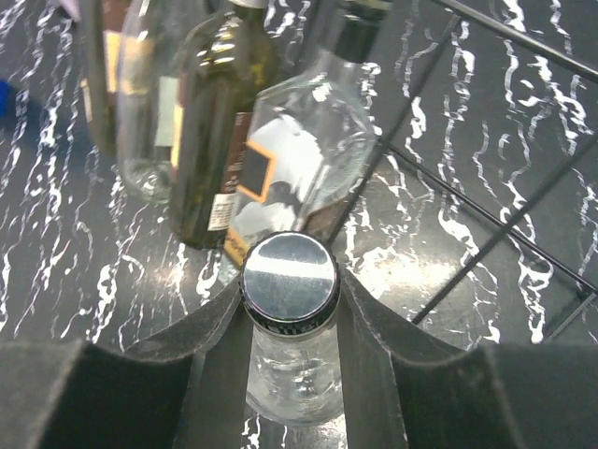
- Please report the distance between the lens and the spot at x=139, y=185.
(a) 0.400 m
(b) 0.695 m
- (a) 0.400 m
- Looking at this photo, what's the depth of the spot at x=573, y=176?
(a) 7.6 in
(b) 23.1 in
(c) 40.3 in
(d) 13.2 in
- (d) 13.2 in
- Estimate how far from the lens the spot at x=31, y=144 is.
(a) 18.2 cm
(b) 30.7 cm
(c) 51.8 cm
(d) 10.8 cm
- (c) 51.8 cm
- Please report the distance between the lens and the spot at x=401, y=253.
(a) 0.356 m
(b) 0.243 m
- (a) 0.356 m
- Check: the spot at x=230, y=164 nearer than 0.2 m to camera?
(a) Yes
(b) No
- (b) No
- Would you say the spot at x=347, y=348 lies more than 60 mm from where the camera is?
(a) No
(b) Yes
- (b) Yes
